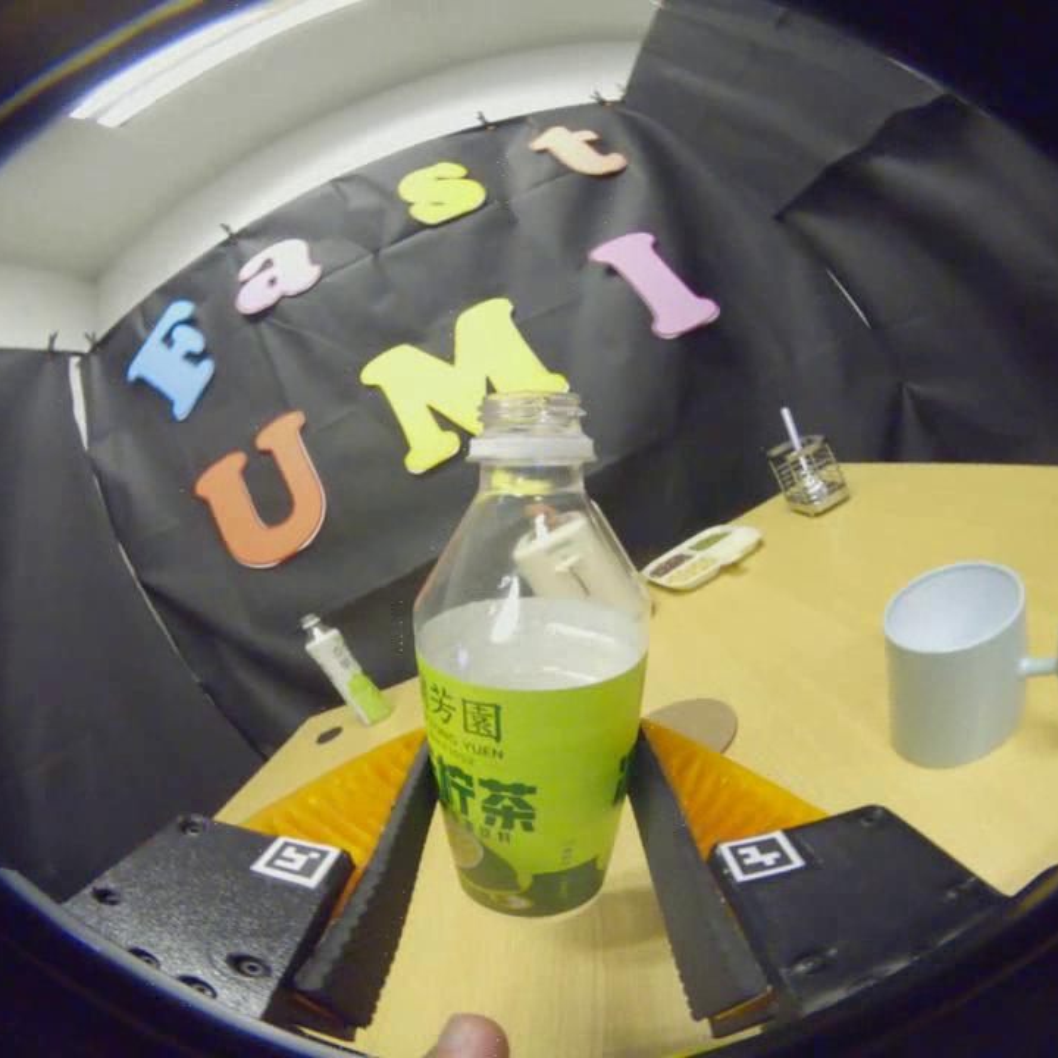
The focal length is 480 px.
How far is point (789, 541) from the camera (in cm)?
57.7
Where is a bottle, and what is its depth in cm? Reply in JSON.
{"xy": [531, 612], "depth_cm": 10.6}
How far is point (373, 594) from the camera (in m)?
0.867
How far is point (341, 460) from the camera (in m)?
0.864
